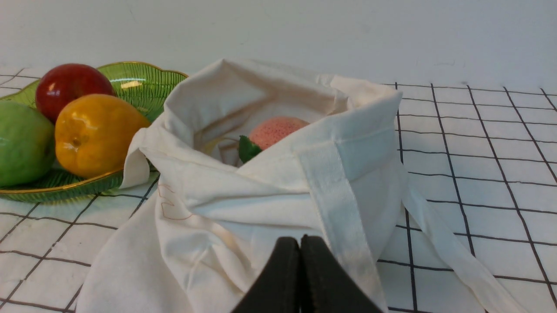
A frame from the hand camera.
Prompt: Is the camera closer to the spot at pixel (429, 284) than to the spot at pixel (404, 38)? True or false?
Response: true

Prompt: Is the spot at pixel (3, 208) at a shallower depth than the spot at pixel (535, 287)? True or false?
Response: false

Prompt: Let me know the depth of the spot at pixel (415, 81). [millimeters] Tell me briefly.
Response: Roughly 564 mm from the viewpoint.

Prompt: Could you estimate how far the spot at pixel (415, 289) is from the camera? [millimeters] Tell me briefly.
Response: 287 mm from the camera.

